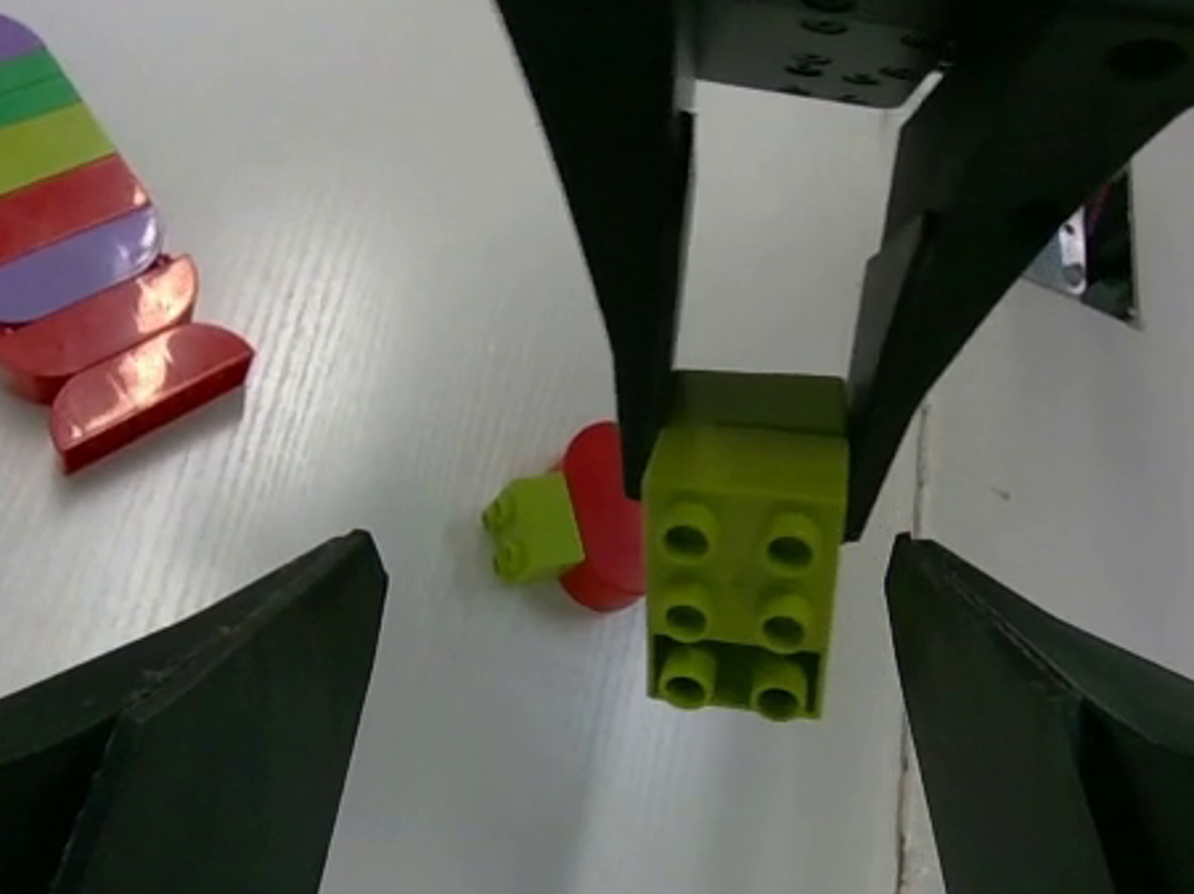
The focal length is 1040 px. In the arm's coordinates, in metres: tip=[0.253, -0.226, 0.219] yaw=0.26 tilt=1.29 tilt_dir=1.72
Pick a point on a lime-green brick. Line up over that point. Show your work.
Lime-green brick: pixel (742, 569)
Where the gripper would land: (419, 741)
Error right in the image ~ 0.023 m
Error up in the image ~ 0.004 m
Image right, in the arm's axes = (cos(yaw), sin(yaw)) = (cos(0.26), sin(0.26)) = (0.966, 0.257)
Image up, in the arm's axes = (-sin(yaw), cos(yaw)) = (-0.257, 0.966)
Move = error right * image right + error up * image up = 0.023 * (0.966, 0.257) + 0.004 * (-0.257, 0.966) = (0.021, 0.010) m
Goal = tip + move = (0.253, -0.226) + (0.021, 0.010) = (0.274, -0.216) m
Length of the move = sqrt(0.021**2 + 0.010**2) = 0.023 m
Already lined up (within 0.02 m)? 0.023 >= 0.02, so no
